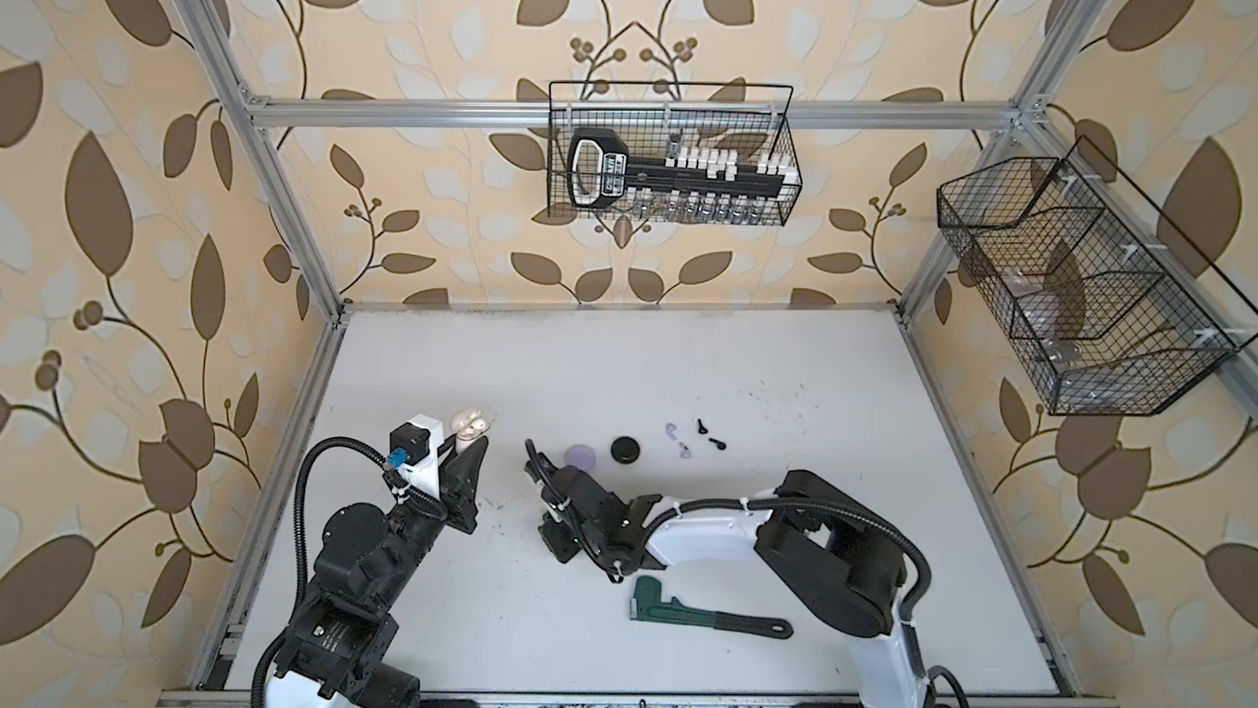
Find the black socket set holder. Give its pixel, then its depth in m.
(603, 171), 0.851 m
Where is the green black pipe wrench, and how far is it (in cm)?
(647, 605), 84.1 cm
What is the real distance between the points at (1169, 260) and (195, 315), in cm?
123.1
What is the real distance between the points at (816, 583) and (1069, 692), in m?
0.634
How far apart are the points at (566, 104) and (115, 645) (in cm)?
92.2
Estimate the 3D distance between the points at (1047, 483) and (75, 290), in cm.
129.4
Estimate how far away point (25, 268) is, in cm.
59.0
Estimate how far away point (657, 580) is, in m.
0.861
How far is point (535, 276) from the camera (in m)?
1.204
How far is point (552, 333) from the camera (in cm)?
121.5
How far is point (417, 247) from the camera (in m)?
1.148
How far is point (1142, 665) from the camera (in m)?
0.743
